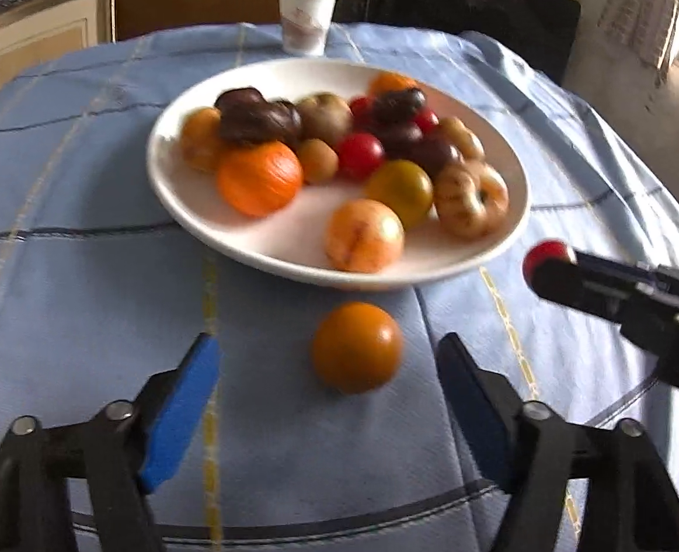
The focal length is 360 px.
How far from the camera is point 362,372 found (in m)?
0.139

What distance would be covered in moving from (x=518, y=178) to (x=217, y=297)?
0.206m

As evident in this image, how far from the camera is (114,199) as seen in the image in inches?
8.11

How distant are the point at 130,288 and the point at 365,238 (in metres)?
0.127

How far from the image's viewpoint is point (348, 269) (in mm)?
165

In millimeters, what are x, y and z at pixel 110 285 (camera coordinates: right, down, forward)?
(-126, 7, 169)

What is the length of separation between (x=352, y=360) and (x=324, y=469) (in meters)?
0.049

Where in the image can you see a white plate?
(169, 190)

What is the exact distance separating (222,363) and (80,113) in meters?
0.315

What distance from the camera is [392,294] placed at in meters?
0.191

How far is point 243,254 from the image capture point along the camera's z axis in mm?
147

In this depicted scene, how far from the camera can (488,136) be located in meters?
0.259

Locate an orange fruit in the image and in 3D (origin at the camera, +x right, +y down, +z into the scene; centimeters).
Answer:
[357,346], at (0.7, 2.7, 13.7)

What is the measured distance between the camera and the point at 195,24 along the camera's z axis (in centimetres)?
91.7

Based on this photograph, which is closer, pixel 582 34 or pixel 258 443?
pixel 258 443

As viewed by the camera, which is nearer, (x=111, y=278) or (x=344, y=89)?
(x=111, y=278)

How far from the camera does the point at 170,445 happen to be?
0.070m

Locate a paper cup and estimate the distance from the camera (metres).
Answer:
(305, 20), 0.349 metres

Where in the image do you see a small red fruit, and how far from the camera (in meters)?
(546, 253), 0.135 meters

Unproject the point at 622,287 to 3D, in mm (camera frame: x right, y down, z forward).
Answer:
(104, 7, 102)

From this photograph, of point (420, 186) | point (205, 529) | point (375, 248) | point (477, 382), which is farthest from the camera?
point (420, 186)
